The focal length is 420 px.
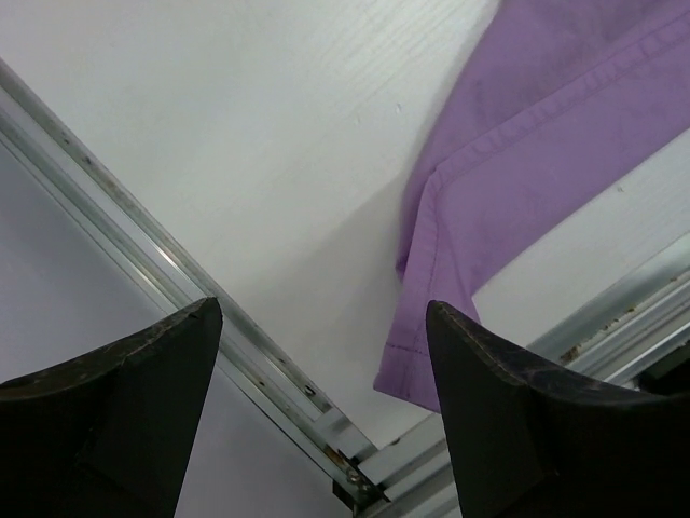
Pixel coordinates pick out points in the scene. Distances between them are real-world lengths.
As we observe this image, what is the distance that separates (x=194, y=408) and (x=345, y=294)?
144mm

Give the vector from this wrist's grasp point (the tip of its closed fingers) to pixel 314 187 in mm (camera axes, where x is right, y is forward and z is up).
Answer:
(-8, 94, 60)

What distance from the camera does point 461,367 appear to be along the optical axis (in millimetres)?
108

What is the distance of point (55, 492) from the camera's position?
0.227 ft

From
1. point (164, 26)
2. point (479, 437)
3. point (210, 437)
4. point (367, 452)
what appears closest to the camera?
point (479, 437)

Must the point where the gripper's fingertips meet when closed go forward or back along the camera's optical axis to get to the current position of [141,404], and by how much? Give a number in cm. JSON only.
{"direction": "back", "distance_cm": 5.6}

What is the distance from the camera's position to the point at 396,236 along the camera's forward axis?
9.79 inches

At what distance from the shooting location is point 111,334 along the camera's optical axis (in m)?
0.259

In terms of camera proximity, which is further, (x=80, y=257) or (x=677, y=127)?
(x=80, y=257)

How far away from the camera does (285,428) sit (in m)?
0.316

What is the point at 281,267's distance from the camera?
257 mm

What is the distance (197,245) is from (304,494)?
19.0 centimetres

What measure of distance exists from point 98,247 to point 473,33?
0.262 metres

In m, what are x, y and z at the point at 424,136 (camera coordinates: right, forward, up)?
(0.048, 0.234, 0.070)

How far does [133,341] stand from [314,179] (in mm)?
159

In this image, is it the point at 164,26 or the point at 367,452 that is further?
the point at 367,452

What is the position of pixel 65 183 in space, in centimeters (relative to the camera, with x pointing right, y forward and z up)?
(-17.3, 26.6, 5.0)

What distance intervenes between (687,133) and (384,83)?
0.167m

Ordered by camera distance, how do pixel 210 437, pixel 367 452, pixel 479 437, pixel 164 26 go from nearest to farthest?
pixel 479 437
pixel 164 26
pixel 210 437
pixel 367 452

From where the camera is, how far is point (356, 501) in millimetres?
330

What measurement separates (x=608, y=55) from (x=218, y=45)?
0.678 feet

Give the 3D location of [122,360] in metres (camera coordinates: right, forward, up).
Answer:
(-0.046, 0.090, -0.021)

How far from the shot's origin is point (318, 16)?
0.725 feet

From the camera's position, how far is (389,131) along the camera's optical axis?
0.768ft

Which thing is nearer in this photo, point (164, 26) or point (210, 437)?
point (164, 26)

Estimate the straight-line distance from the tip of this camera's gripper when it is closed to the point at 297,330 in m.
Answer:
0.122

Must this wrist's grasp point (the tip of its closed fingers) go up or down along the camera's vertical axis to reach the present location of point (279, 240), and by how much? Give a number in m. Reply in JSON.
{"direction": "up", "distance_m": 0.030}
